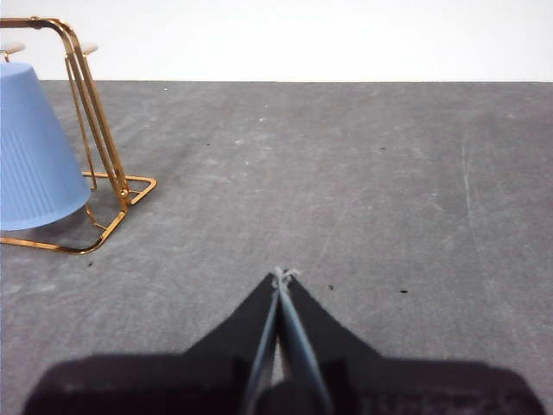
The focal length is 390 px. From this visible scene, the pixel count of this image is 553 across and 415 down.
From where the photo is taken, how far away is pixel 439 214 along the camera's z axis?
36.1 centimetres

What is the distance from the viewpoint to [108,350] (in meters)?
0.249

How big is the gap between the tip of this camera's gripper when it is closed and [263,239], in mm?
217

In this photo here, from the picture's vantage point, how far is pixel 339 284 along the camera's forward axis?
0.953 ft

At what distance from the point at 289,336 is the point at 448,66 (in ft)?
2.321

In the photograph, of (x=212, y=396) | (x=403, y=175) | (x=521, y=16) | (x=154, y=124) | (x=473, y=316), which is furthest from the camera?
(x=521, y=16)

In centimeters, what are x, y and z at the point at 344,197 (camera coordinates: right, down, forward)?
(6.1, -0.9, 39.2)

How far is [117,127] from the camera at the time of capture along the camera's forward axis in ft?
1.852

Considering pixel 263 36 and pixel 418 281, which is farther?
pixel 263 36

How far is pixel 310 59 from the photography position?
0.716 metres

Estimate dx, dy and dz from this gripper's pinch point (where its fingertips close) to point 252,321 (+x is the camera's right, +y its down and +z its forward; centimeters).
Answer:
(-0.8, -0.2, -3.0)

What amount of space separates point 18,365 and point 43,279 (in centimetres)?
8.0

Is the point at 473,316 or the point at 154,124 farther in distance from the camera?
the point at 154,124

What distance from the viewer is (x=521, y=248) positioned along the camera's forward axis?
12.55 inches

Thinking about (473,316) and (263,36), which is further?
(263,36)

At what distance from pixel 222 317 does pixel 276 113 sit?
39.7 centimetres

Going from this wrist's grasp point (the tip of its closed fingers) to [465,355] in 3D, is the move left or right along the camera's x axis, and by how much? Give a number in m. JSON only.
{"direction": "right", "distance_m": 0.110}

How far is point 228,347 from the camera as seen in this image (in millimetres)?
82

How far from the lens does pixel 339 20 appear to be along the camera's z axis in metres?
0.675

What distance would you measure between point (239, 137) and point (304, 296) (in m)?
0.438

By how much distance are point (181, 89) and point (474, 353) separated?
63.4cm

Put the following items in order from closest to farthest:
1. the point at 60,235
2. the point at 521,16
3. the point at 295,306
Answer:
the point at 295,306
the point at 60,235
the point at 521,16

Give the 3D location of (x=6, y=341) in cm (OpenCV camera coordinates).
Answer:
(-18.2, 8.9, 25.6)

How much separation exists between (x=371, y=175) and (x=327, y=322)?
13.75 inches

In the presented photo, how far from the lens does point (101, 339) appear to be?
256mm

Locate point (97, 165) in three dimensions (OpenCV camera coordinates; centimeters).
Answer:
(-22.2, -4.9, 46.7)

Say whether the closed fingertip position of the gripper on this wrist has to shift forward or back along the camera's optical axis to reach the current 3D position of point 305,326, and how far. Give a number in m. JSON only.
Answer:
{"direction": "back", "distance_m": 0.032}
